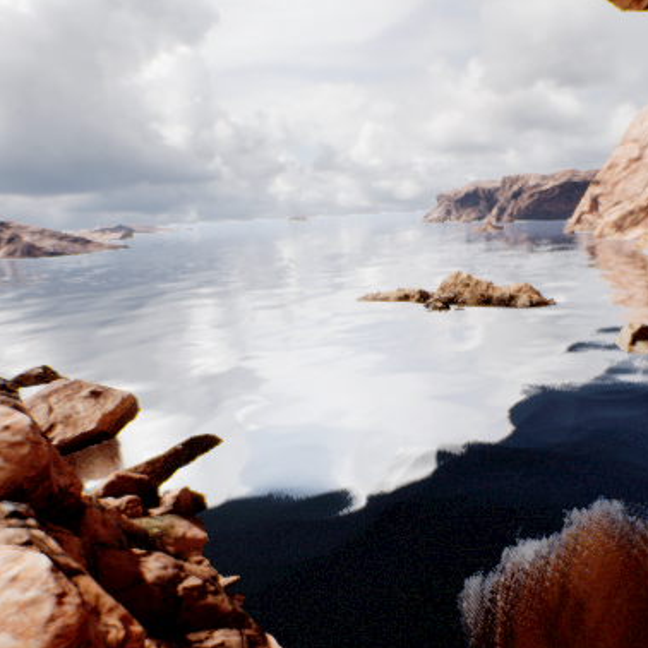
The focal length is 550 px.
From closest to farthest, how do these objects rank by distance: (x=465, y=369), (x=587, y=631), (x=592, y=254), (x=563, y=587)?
(x=587, y=631) → (x=563, y=587) → (x=465, y=369) → (x=592, y=254)

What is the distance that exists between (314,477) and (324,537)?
11.5 feet

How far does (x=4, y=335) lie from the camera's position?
1894 inches

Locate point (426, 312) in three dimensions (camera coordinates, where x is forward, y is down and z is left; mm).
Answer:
(42675, -737, -8162)

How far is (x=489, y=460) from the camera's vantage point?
1726 cm

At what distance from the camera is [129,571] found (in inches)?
413

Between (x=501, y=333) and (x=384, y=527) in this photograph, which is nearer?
(x=384, y=527)

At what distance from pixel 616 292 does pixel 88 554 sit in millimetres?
45687

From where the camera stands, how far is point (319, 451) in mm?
19576

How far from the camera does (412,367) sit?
28.5m

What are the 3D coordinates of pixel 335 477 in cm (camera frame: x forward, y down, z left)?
(1747, 501, -41)

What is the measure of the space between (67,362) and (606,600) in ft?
112

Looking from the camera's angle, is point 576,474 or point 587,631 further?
point 576,474

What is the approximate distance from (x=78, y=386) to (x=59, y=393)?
69 centimetres

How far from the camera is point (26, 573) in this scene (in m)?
6.40

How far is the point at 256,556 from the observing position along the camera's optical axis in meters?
13.8

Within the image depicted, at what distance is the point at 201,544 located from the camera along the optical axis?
1460cm

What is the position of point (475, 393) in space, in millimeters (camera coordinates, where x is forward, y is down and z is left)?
(23716, 3168, -6856)

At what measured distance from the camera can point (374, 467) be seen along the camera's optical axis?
17834 mm

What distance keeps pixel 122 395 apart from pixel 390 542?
13.5 m

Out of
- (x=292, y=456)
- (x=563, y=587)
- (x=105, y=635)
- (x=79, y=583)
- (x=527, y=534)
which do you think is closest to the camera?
(x=105, y=635)

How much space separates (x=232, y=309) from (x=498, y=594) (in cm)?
4274

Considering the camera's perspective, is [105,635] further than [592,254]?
No
